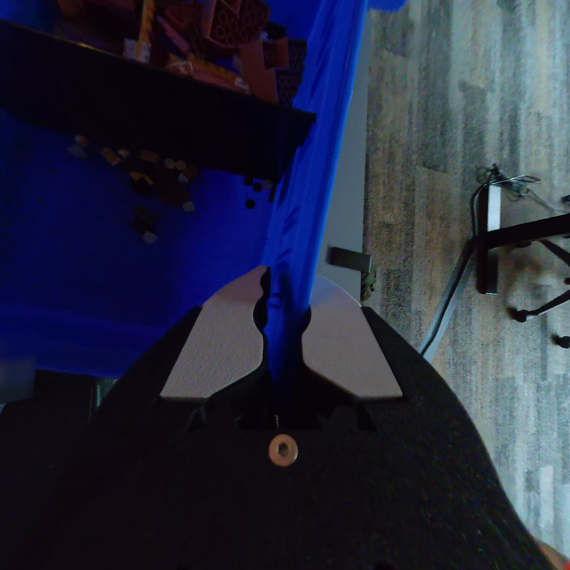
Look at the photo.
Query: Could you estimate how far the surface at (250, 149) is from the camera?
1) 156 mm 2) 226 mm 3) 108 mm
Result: 1
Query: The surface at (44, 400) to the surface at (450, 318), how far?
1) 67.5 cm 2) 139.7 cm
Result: 2
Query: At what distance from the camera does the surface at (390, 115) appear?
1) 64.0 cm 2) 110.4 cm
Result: 2
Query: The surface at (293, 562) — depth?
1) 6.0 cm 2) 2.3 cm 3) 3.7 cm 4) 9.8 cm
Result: 3
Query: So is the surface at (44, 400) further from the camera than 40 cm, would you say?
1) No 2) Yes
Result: 1
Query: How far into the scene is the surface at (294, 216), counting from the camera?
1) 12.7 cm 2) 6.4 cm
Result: 1
